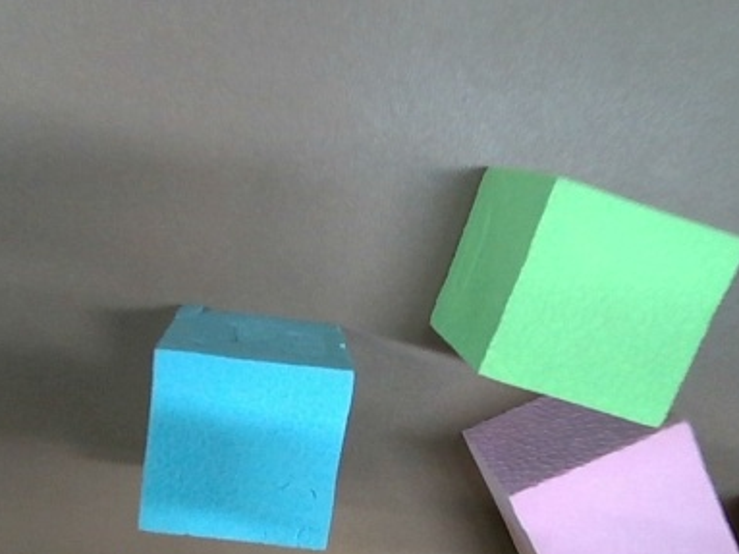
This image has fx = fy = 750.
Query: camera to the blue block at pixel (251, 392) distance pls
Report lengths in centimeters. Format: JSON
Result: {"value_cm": 21.1}
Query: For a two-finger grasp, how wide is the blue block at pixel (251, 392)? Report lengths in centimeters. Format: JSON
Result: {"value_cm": 5.4}
